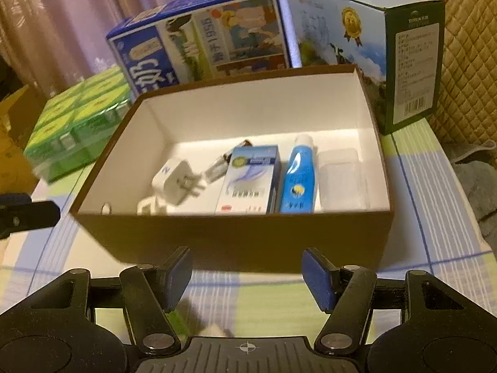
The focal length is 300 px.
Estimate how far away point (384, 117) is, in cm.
41.2
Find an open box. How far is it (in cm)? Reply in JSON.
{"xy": [232, 241], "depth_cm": 28.7}
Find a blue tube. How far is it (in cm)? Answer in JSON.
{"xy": [297, 180], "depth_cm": 39.8}
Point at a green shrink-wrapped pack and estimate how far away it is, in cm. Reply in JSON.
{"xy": [82, 119], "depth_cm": 51.5}
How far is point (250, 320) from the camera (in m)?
0.305
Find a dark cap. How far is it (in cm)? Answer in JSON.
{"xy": [222, 162], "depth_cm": 44.9}
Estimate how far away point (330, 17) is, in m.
0.412
